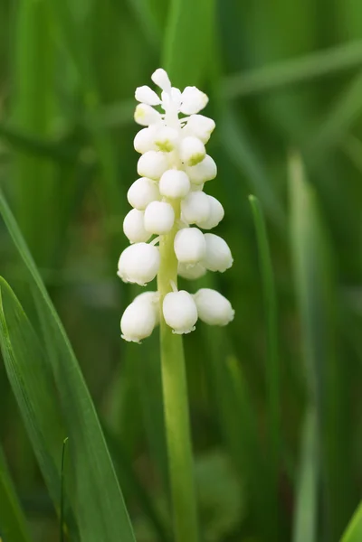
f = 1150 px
> Relative to the camera, is the curved blade of grass at <271, 342> farther off than the cluster of white blossoms?
Yes
> how far apart the curved blade of grass at <271, 342> and the bell-shaped white floret at <138, 264>
(Unit: millimetres) Say it as you would aloud.
Thirty millimetres
> how far is it the white flower bud at <214, 307> to the cluster of white blossoms at <172, 212>
(Unit: millimetres) Say it as you would aloud.
Thirteen millimetres
> Quick check: how far is the spot at pixel <315, 368> from the white flower at <138, 321> in millimetres? Say it as you would aloud.
Forty-four millimetres
> What's the z-distance of the white flower at <138, 321> from the camera in millimetres? Say it as you would aloud.
One hundred thirteen millimetres
> please estimate depth for the bell-shaped white floret at <138, 264>
(Unit: millimetres) Say it as you would aloud.
One hundred nine millimetres
> Distance of the white flower bud at <214, 307> from the lens in millimetres? Say it as you would aloud.
One hundred sixteen millimetres
> Depth of the spot at pixel <185, 445> from the viewer in millimetres? Say it as you would aloud.
One hundred twenty millimetres
